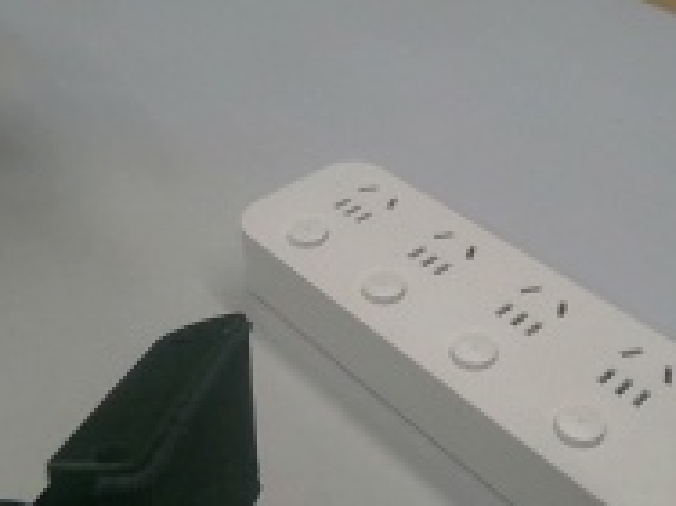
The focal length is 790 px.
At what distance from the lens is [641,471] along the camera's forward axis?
0.679 feet

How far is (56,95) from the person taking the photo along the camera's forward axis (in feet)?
1.478

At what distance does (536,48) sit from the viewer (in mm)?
486

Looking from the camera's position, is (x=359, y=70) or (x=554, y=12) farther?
(x=554, y=12)

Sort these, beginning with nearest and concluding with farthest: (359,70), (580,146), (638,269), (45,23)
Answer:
(638,269) < (580,146) < (359,70) < (45,23)

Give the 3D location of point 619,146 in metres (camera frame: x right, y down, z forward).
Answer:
(0.145, -0.055, 0.399)

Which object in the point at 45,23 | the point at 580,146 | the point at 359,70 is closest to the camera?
the point at 580,146

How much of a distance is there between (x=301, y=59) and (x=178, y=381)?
419mm

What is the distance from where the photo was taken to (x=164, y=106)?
0.439 m

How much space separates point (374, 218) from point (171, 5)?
1.019ft

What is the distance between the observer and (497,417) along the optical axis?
226 millimetres

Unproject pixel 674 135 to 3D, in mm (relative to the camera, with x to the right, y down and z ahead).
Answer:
(177, -62, 405)

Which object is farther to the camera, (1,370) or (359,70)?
(359,70)

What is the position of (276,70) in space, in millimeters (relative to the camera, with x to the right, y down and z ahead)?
(-34, -105, 470)

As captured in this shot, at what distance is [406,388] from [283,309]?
66 millimetres

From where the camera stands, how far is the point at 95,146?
410mm

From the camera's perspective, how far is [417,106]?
435 millimetres

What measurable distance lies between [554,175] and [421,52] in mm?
146

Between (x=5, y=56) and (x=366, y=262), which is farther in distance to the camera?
(x=5, y=56)

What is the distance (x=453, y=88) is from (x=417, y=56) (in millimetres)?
45

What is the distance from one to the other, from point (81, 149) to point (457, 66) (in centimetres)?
21.6

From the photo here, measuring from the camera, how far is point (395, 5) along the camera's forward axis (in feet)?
1.779

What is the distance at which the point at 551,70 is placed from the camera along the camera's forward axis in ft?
1.520
